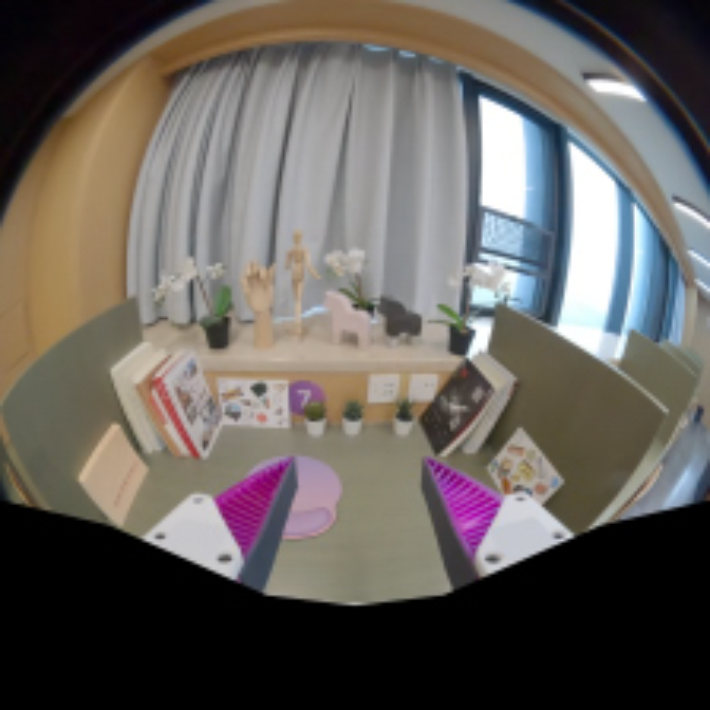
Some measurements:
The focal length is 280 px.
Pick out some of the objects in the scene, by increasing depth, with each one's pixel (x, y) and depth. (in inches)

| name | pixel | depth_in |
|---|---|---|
| book | [122, 372] | 20.0 |
| book | [144, 378] | 20.7 |
| book | [160, 394] | 20.9 |
| book | [518, 464] | 21.9 |
| book | [185, 391] | 23.4 |
| book | [502, 381] | 24.7 |
| white potted orchid | [473, 277] | 27.0 |
| wooden hand model | [258, 283] | 27.5 |
| white potted orchid | [217, 321] | 27.5 |
| book | [451, 416] | 28.3 |
| small potted plant | [315, 413] | 29.4 |
| colorful sticker card | [264, 404] | 29.8 |
| small potted plant | [353, 410] | 29.8 |
| pink elephant figurine | [340, 309] | 30.7 |
| wooden mannequin figure | [299, 258] | 30.7 |
| small potted plant | [404, 419] | 31.0 |
| black elephant figurine | [400, 321] | 31.3 |
| white potted orchid | [350, 264] | 31.6 |

